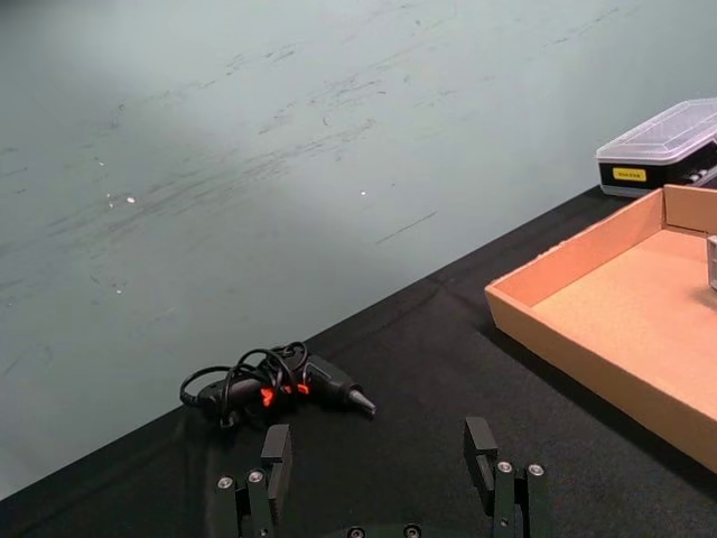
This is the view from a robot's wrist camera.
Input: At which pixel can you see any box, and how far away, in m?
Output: x=584, y=325, 0.331 m
